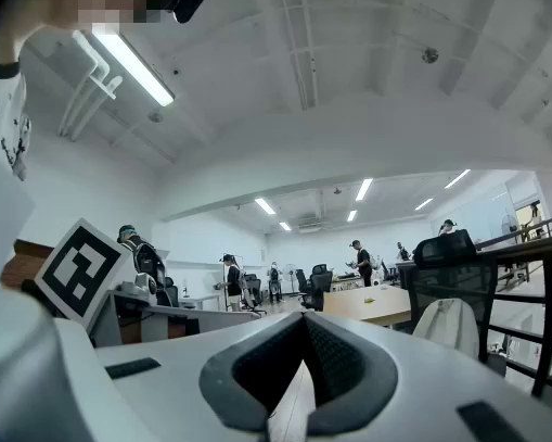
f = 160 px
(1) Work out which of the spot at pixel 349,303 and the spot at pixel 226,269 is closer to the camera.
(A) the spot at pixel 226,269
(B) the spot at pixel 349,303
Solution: (B)
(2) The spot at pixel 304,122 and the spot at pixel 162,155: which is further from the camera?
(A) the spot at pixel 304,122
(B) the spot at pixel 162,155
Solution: (B)
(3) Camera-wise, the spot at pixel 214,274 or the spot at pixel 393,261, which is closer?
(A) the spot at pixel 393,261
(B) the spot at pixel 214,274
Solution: (B)
